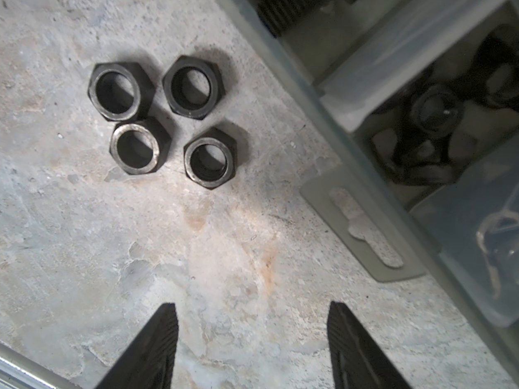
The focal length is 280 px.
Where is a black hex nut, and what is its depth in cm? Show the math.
Position in the image: (178, 87)
Opposite edges: (163, 78), (221, 97)
Apparent size = √((221 - 163)² + (97 - 78)²) = 61 px
Physical size ≈ 2.2 cm
Distance from the camera = focal length × physical size / apparent size = 280 × 2.2 / 61 = 10.1 cm
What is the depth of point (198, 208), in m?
0.132
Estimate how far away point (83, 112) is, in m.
0.121
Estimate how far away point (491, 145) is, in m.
0.115
